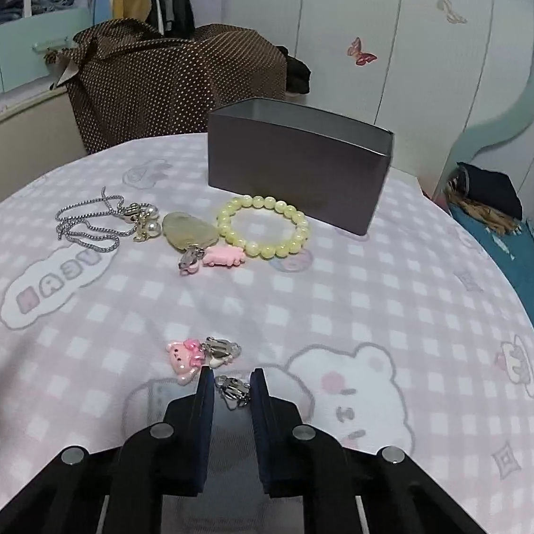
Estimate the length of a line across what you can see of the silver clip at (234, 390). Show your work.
True size ~ 1.6 cm
Edges: (227, 376), (244, 407)
Apparent size = sqrt((244 - 227)**2 + (407 - 376)**2) = 35 px
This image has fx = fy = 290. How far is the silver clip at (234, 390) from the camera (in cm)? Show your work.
Distance = focal length * true size / apparent size = 290 * 1.6 / 35 = 13.3 cm
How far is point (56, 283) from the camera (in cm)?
16.9
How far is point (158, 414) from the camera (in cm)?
12.0
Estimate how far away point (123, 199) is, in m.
0.231
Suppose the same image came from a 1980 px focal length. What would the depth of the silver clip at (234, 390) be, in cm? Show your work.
Distance = focal length * true size / apparent size = 1980 * 1.6 / 35 = 90.5 cm
